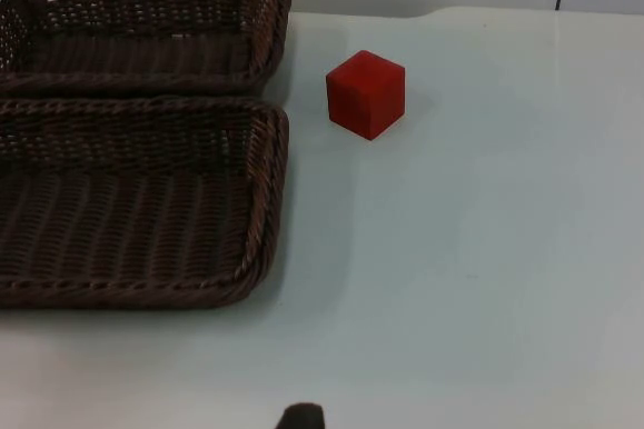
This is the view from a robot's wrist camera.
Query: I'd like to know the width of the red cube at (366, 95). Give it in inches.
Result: Close to 2.7 inches.
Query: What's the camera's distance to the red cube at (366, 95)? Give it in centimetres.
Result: Roughly 55.9 centimetres from the viewpoint.
